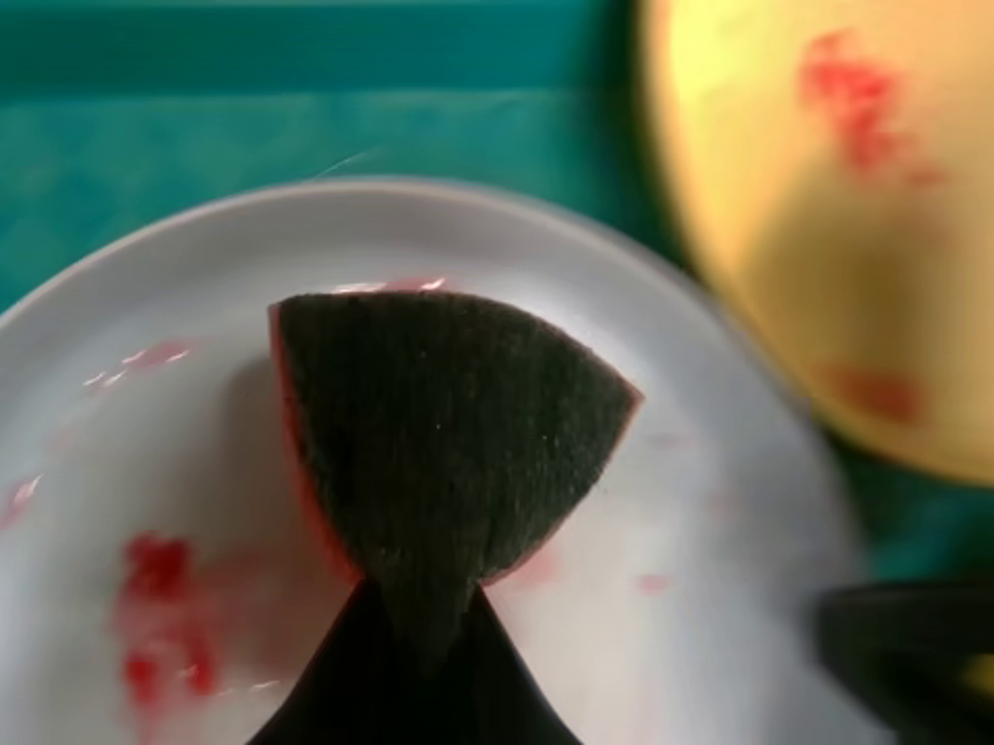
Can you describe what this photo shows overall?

A dark gripper is closed on a dark green piece with reddish edges, above a pale plate marked with red bits and smears. Part of a yellow plate, also with red marks, is at the upper right. Both plates are on a teal surface.

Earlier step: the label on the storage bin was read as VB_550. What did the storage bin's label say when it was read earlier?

The storage bin's label said VB_550.

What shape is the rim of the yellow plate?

The part of its rim in view is curved, like part of a circle.

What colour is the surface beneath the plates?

The surface is teal, a blue-green colour.

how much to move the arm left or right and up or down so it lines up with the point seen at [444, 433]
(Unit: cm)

0.4 right; 2.8 up

